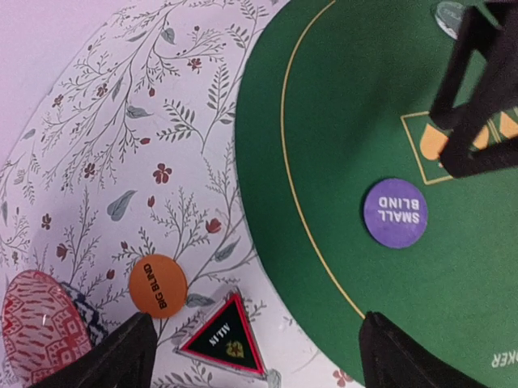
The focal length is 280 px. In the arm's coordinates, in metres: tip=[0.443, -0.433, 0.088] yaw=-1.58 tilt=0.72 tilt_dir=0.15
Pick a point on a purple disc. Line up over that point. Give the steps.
Purple disc: at (394, 208)
Where the gripper would land: (275, 301)
Error right in the picture ≈ 0.081 m
Error up in the picture ≈ 0.058 m
Picture right, in the arm's axes = (cos(yaw), sin(yaw)) = (cos(-1.58), sin(-1.58)) = (-0.009, -1.000)
Picture up, in the arm's axes = (-sin(yaw), cos(yaw)) = (1.000, -0.009)
Move = error right * picture right + error up * picture up = 0.081 * (-0.009, -1.000) + 0.058 * (1.000, -0.009) = (0.057, -0.082) m
Goal = tip + move = (0.443, -0.433) + (0.057, -0.082) = (0.500, -0.515) m
Length of the move = sqrt(0.057^2 + (-0.082)^2) = 0.100 m
Lined up before the move (within 0.02 m)? 0.100 >= 0.02, so no
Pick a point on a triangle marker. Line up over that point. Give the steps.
Triangle marker: at (223, 343)
Where the gripper would land: (275, 301)
Error right in the picture ≈ -0.035 m
Error up in the picture ≈ -0.029 m
Picture right, in the arm's axes = (cos(yaw), sin(yaw)) = (cos(-1.58), sin(-1.58)) = (-0.009, -1.000)
Picture up, in the arm's axes = (-sin(yaw), cos(yaw)) = (1.000, -0.009)
Move = error right * picture right + error up * picture up = -0.035 * (-0.009, -1.000) + (-0.029) * (1.000, -0.009) = (-0.029, 0.035) m
Goal = tip + move = (0.443, -0.433) + (-0.029, 0.035) = (0.414, -0.398) m
Length of the move = sqrt((-0.029)^2 + 0.035^2) = 0.045 m
Lined up before the move (within 0.02 m)? 0.045 >= 0.02, so no
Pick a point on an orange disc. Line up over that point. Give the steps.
Orange disc: at (157, 279)
Where the gripper would land: (275, 301)
Error right in the picture ≈ -0.084 m
Error up in the picture ≈ 0.012 m
Picture right, in the arm's axes = (cos(yaw), sin(yaw)) = (cos(-1.58), sin(-1.58)) = (-0.009, -1.000)
Picture up, in the arm's axes = (-sin(yaw), cos(yaw)) = (1.000, -0.009)
Move = error right * picture right + error up * picture up = -0.084 * (-0.009, -1.000) + 0.012 * (1.000, -0.009) = (0.013, 0.084) m
Goal = tip + move = (0.443, -0.433) + (0.013, 0.084) = (0.456, -0.349) m
Length of the move = sqrt(0.013^2 + 0.084^2) = 0.085 m
Lined up before the move (within 0.02 m)? 0.085 >= 0.02, so no
